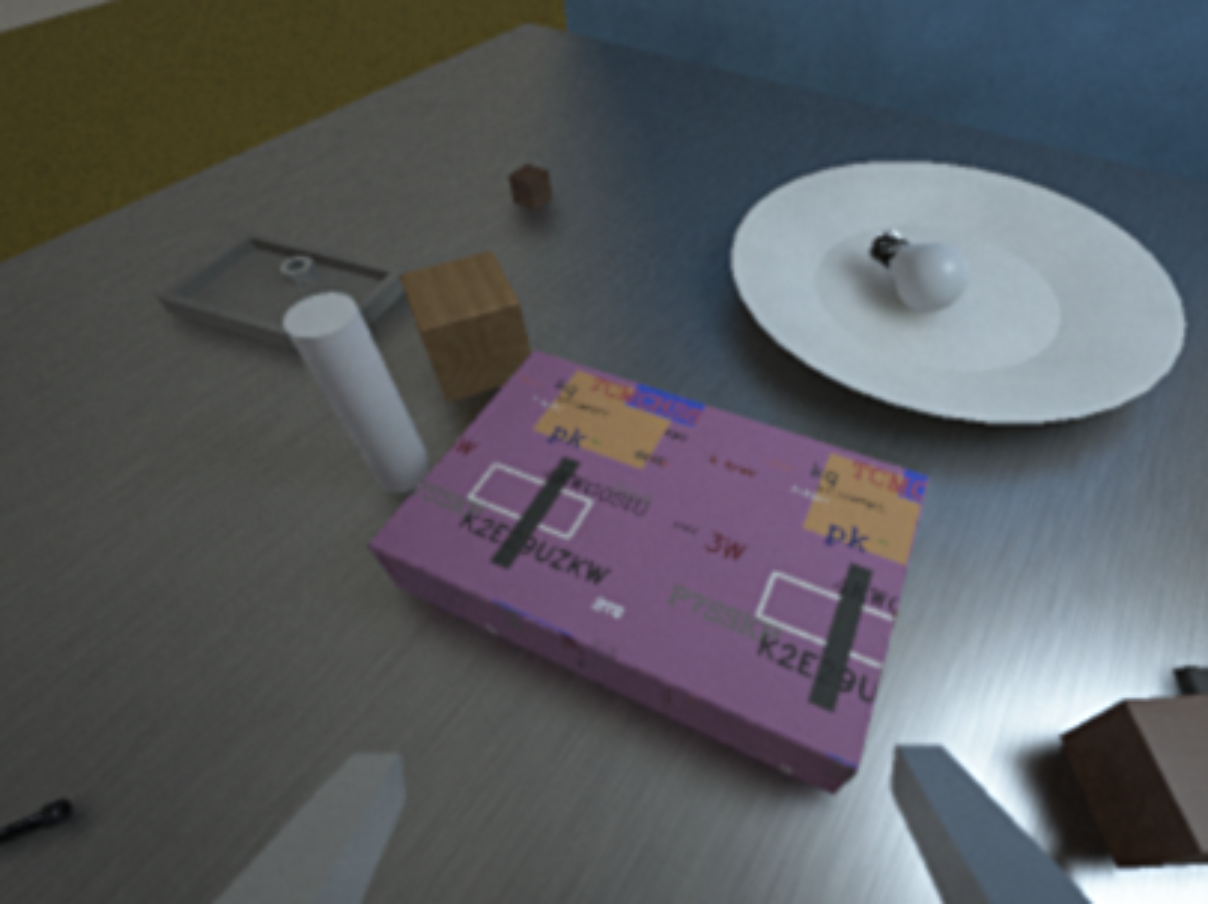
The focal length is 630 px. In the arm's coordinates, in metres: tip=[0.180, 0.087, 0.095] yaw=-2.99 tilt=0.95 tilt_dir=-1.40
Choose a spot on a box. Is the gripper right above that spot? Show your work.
Box: at (672, 559)
Where the gripper would land if lowered vertically: (656, 847)
Gap right in the image ≈ 0.007 m
Gap up in the image ≈ 0.079 m
Image right, in the arm's axes = (cos(yaw), sin(yaw)) = (cos(-2.99), sin(-2.99)) = (-0.989, -0.151)
Image up, in the arm's axes = (-sin(yaw), cos(yaw)) = (0.151, -0.989)
Move = gap right × image right + gap up × image up = 0.007 × (-0.989, -0.151) + 0.079 × (0.151, -0.989) = (0.005, -0.079) m
Goal = tip + move = (0.180, 0.087) + (0.005, -0.079) = (0.185, 0.008) m
Distance to move = √(0.005² + (-0.079)²) = 0.079 m
Lined up (within 0.02 m)? 0.079 ≥ 0.02, so no
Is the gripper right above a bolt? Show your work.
Bolt: at (28, 824)
Where the gripper would land if lowered vertically: (656, 847)
Gap right in the image ≈ -0.188 m
Gap up in the image ≈ 0.007 m
Image right, in the arm's axes = (cos(yaw), sin(yaw)) = (cos(-2.99), sin(-2.99)) = (-0.989, -0.151)
Image up, in the arm's axes = (-sin(yaw), cos(yaw)) = (0.151, -0.989)
Move = gap right × image right + gap up × image up = -0.188 × (-0.989, -0.151) + 0.007 × (0.151, -0.989) = (0.187, 0.021) m
Goal = tip + move = (0.180, 0.087) + (0.187, 0.021) = (0.367, 0.108) m
Distance to move = √(0.187² + 0.021²) = 0.188 m
Lined up (within 0.02 m)? 0.188 ≥ 0.02, so no
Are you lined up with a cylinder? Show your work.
Cylinder: at (359, 389)
Where the gripper would land if lowered vertically: (656, 847)
Gap right in the image ≈ -0.103 m
Gap up in the image ≈ 0.134 m
Image right, in the arm's axes = (cos(yaw), sin(yaw)) = (cos(-2.99), sin(-2.99)) = (-0.989, -0.151)
Image up, in the arm's axes = (-sin(yaw), cos(yaw)) = (0.151, -0.989)
Move = gap right × image right + gap up × image up = -0.103 × (-0.989, -0.151) + 0.134 × (0.151, -0.989) = (0.122, -0.117) m
Goal = tip + move = (0.180, 0.087) + (0.122, -0.117) = (0.302, -0.030) m
Distance to move = √(0.122² + (-0.117)²) = 0.169 m
Lined up (within 0.02 m)? 0.169 ≥ 0.02, so no
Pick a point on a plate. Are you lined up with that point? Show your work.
Plate: at (1015, 323)
Where the gripper would land if lowered vertically: (656, 847)
Gap right in the image ≈ 0.191 m
Gap up in the image ≈ 0.230 m
Image right, in the arm's axes = (cos(yaw), sin(yaw)) = (cos(-2.99), sin(-2.99)) = (-0.989, -0.151)
Image up, in the arm's axes = (-sin(yaw), cos(yaw)) = (0.151, -0.989)
Move = gap right × image right + gap up × image up = 0.191 × (-0.989, -0.151) + 0.230 × (0.151, -0.989) = (-0.154, -0.256) m
Goal = tip + move = (0.180, 0.087) + (-0.154, -0.256) = (0.026, -0.169) m
Distance to move = √((-0.154)² + (-0.256)²) = 0.299 m
Lined up (within 0.02 m)? 0.299 ≥ 0.02, so no
